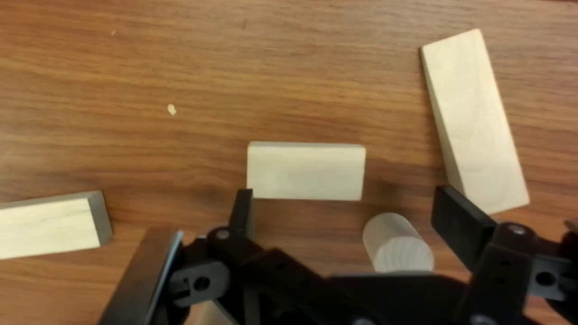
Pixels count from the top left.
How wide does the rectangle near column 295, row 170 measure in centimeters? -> 2.8 centimeters
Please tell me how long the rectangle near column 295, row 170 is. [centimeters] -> 5.7 centimeters
